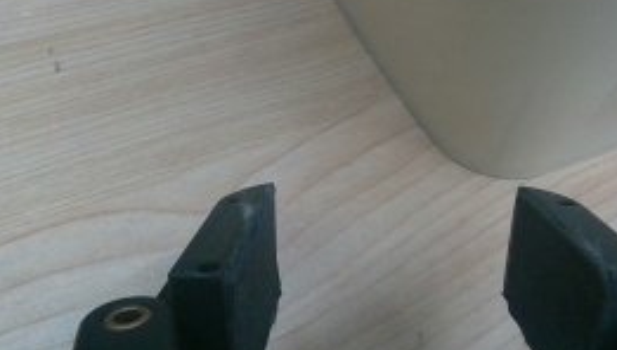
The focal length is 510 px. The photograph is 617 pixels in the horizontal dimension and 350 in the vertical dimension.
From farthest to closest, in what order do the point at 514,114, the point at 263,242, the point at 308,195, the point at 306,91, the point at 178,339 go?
the point at 306,91 > the point at 308,195 > the point at 514,114 > the point at 263,242 > the point at 178,339

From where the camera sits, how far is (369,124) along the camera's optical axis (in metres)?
0.160

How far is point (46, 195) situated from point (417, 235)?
0.103 meters

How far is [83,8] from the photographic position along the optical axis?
18.9cm

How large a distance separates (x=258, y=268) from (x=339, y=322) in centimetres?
4.5

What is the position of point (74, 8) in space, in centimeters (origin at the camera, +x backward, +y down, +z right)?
(-18.9, -5.8, -8.1)

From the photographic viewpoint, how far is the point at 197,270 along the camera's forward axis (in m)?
0.074

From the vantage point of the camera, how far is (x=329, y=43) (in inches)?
7.07

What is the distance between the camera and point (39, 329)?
126mm

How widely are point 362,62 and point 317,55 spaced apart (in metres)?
0.015

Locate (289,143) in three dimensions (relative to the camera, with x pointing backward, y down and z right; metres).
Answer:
(-0.156, -0.009, -0.005)

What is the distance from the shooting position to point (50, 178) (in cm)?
15.0

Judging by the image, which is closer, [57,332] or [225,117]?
[57,332]

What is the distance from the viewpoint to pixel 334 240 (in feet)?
0.453

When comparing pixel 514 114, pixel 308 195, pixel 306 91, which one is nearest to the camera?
pixel 514 114

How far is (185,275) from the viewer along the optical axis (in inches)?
2.87

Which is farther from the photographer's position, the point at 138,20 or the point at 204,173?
the point at 138,20

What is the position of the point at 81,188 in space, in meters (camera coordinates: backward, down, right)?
(-0.148, 0.004, -0.063)

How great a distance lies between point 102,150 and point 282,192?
0.180ft

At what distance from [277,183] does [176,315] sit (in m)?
0.077

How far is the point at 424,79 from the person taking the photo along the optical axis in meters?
0.148

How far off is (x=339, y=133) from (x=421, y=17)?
41 millimetres

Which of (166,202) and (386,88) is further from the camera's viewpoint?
(386,88)
